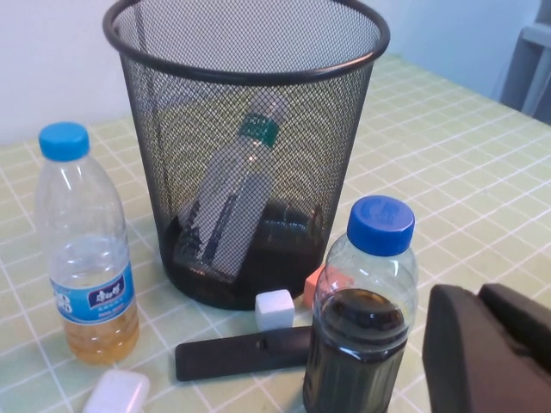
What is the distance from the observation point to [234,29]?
20.60 inches

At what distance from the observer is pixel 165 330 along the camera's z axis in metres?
0.507

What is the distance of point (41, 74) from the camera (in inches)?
28.83

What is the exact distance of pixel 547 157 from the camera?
0.765 metres

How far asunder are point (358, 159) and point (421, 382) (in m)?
0.366

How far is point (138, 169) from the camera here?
0.722 m

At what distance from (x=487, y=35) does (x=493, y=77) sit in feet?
0.509

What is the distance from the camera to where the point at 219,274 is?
498 millimetres

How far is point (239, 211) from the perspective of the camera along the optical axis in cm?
44.4

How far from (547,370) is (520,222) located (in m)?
0.624

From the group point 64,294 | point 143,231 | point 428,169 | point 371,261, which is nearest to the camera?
point 371,261

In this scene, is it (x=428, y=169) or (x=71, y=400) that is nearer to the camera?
(x=71, y=400)

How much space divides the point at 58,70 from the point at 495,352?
2.545ft

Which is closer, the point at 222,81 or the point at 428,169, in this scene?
the point at 222,81

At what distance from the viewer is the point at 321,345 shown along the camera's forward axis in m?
0.373

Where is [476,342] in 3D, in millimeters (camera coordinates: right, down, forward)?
(33, 21, 85)

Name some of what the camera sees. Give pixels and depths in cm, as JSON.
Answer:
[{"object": "smaller white cube", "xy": [275, 309], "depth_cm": 48.6}]

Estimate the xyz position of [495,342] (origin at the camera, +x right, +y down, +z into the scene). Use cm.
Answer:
(3.6, 2.1, 8.4)
